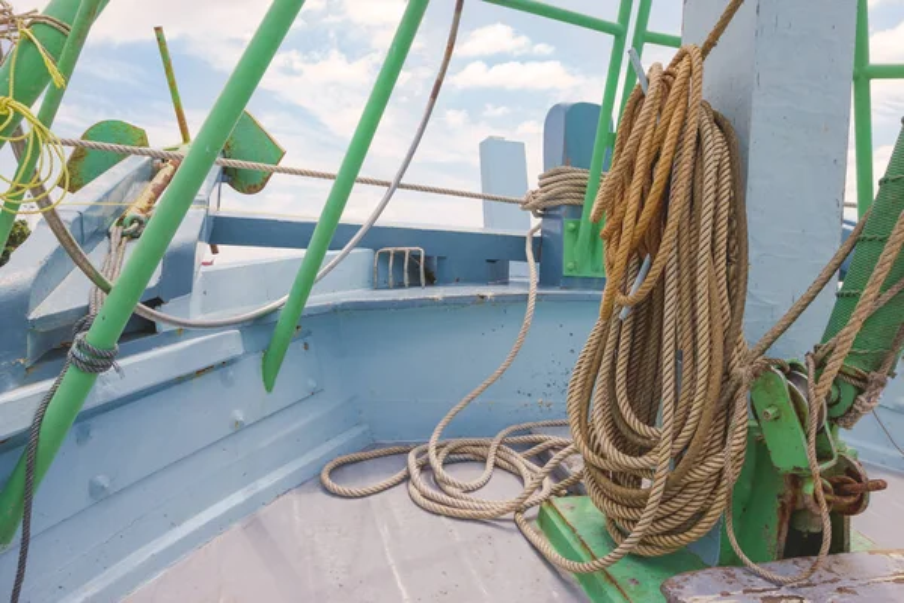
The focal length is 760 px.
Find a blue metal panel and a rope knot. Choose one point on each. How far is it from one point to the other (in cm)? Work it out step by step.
Blue metal panel: at (439, 243), depth ≈ 305.7 cm
Rope knot: at (91, 352), depth ≈ 145.0 cm
Offset across the image ≈ 71.6 cm
Depth offset = 305.7 - 145.0 = 160.7 cm
Total distance = √(offset across the image² + depth offset²) = √(71.6² + 160.7²) = 175.9 cm
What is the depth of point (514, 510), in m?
1.939
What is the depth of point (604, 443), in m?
1.593
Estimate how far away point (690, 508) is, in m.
1.524
